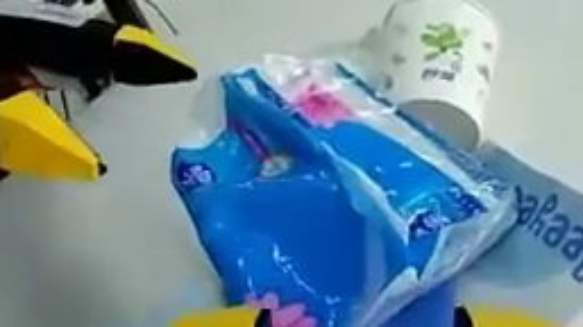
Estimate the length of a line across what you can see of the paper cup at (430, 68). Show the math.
Actual span ≈ 5.8 cm
Edges: (382, 60), (490, 79)
Span in pixels = √((490 - 382)² + (79 - 60)²) = 110 px
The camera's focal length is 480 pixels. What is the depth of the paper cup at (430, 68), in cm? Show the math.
Distance = focal length · actual span / span in pixels = 480 · 5.8 / 110 = 25.3 cm
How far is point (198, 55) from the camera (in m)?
0.526
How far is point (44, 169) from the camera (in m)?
0.139
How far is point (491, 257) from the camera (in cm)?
16.5
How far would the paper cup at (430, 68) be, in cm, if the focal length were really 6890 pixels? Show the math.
Distance = focal length · actual span / span in pixels = 6890 · 5.8 / 110 = 363.3 cm
